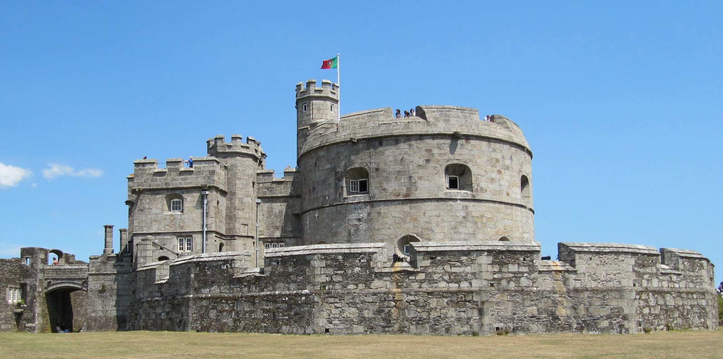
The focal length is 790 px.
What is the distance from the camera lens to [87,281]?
34.7 meters

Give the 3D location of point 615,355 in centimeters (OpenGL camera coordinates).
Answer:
(503, -348, -1572)

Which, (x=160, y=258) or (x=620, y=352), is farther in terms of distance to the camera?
(x=160, y=258)

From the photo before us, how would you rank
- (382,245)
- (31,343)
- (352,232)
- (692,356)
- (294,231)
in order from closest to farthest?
(692,356) < (31,343) < (382,245) < (352,232) < (294,231)

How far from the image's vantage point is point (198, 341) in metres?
19.9

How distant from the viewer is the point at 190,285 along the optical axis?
24.5m

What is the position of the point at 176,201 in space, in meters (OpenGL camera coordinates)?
(-8.14, -0.96, -34.88)

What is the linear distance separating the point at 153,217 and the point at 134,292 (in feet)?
12.1

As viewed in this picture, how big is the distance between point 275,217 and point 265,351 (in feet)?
66.0

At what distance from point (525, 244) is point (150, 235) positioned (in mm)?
18561

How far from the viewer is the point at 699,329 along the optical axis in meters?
23.9

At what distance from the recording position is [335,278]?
71.9ft

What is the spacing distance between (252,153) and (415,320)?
1826cm

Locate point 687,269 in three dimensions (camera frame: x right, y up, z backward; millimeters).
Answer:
(9950, -2755, -24281)

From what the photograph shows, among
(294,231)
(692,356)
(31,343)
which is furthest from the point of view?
(294,231)

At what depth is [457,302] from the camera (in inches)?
840

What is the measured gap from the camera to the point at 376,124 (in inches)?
1224

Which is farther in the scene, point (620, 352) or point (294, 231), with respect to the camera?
point (294, 231)

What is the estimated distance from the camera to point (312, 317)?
2183 centimetres

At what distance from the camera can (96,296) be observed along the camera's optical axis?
1328 inches

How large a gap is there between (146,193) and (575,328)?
2048 cm

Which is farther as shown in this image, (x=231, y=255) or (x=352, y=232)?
(x=352, y=232)

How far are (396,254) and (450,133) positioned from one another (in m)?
5.54
